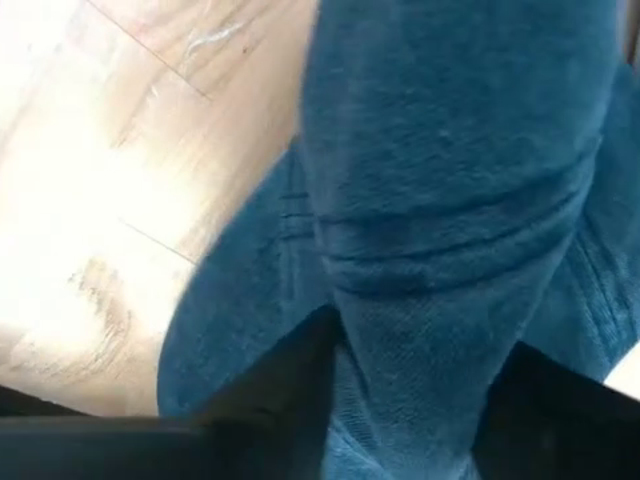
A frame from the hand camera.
<question>How far from the camera would you say point (534, 22) is (centimetres)?</question>
<answer>8 cm</answer>
<question>Give me the direct distance from point (382, 135) to point (472, 164). Give it in centimetres.</question>
<answer>2 cm</answer>
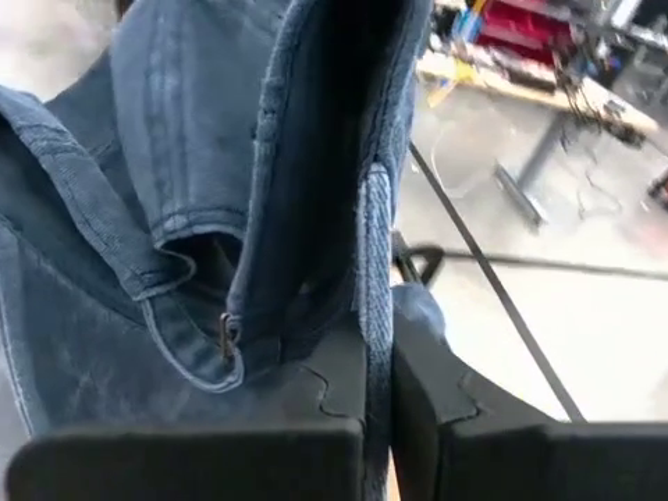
<question>How far from the camera would you say point (52, 84) is (centimetres)?</question>
<answer>252 cm</answer>
<question>Give me the direct distance from point (624, 317) to point (486, 234). Give it in centimetres.</question>
<answer>83 cm</answer>
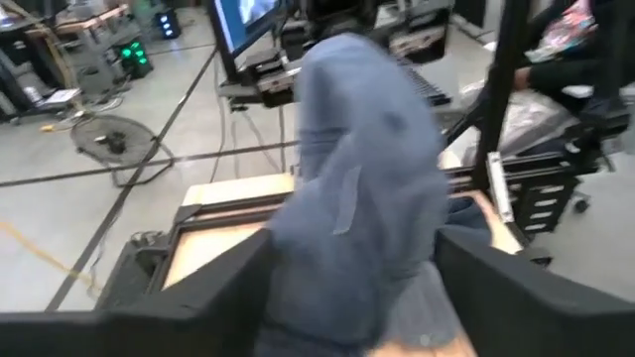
<question>How far from the camera would you say point (34, 297) is (centimetres)?</question>
<answer>182 cm</answer>
<question>Give me the direct distance from point (567, 258) to point (34, 297). Give it in centimetres.</question>
<answer>287 cm</answer>
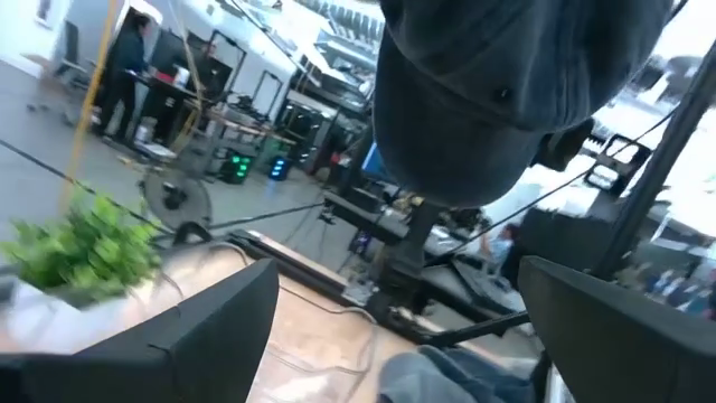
<question>How far from the camera would you say point (511, 36) is (centimetres)?</question>
<answer>17 cm</answer>
<question>Give me the direct distance from point (206, 255) to point (404, 264). Give it in centimetres.</question>
<answer>40 cm</answer>
